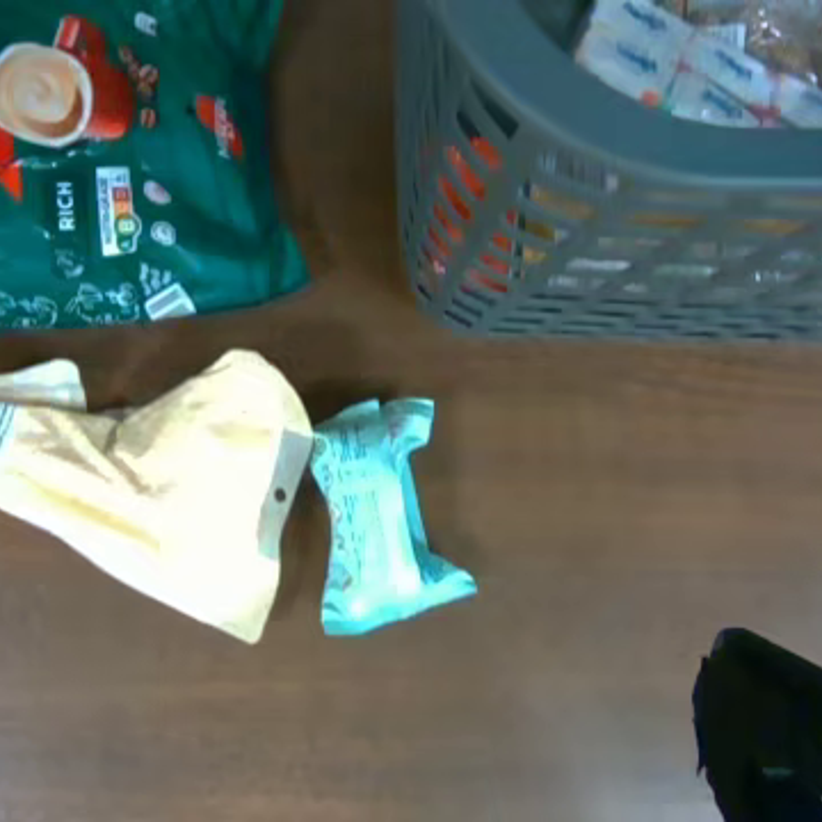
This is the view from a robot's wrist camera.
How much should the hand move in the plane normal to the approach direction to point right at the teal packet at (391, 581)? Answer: 2 cm to the right; 17 cm down
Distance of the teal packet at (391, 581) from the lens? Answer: 38 cm
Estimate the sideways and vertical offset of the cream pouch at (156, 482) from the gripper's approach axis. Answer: 10 cm to the left; 13 cm down
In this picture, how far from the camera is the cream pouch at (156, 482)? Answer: 38 cm
